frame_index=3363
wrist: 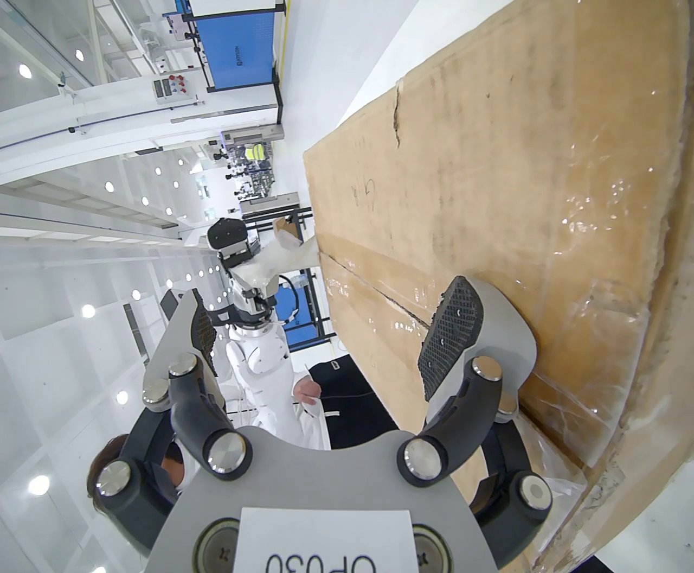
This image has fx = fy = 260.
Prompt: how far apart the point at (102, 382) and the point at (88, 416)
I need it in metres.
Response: 0.54

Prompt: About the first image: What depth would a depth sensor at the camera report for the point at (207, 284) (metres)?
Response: 6.63

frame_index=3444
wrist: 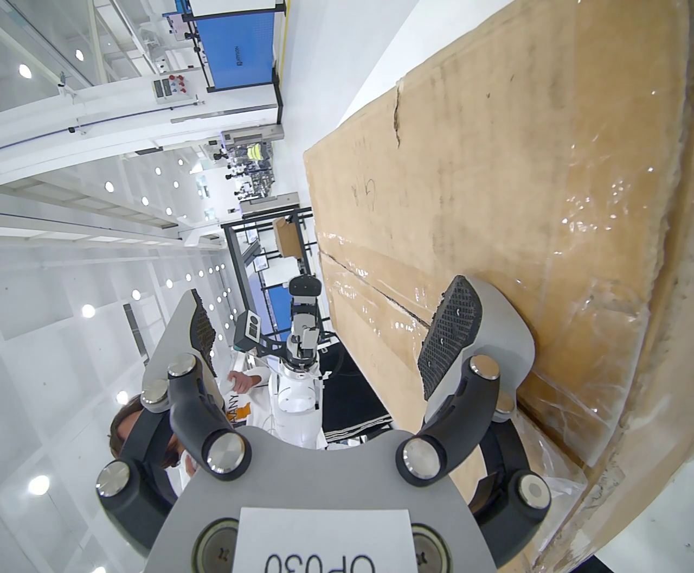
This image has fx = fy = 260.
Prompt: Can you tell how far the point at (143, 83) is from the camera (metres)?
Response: 3.33

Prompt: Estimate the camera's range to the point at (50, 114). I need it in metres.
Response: 2.97

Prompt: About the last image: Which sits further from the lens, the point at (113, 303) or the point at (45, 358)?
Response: point at (113, 303)

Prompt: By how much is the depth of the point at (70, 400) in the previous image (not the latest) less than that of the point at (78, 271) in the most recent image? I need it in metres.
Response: 0.61

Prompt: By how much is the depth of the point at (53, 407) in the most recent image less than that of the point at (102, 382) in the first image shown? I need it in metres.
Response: 0.84

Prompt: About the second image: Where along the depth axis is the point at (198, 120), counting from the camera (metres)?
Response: 3.74

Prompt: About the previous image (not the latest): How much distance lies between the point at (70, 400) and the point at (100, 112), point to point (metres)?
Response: 3.95

